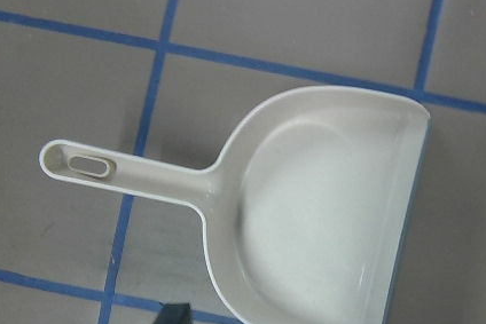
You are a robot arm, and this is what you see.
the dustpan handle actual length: 14.7 centimeters
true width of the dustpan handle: 3.2 centimeters
